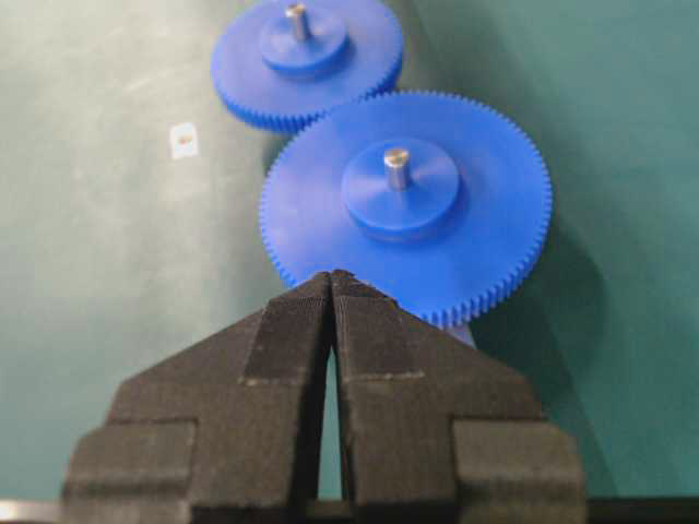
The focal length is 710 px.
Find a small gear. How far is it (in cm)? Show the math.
Position in the image: (289, 62)
Endpoints: (211, 66), (401, 66)
Size in the image = 401 - 211 = 190 px
Actual size: about 11.8 cm
Distance from the camera = focal length * actual size / size in the image = 710 * 11.8 / 190 = 44.1 cm
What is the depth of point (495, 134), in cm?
37.4
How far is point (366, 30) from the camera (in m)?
0.44
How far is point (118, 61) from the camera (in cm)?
54.7
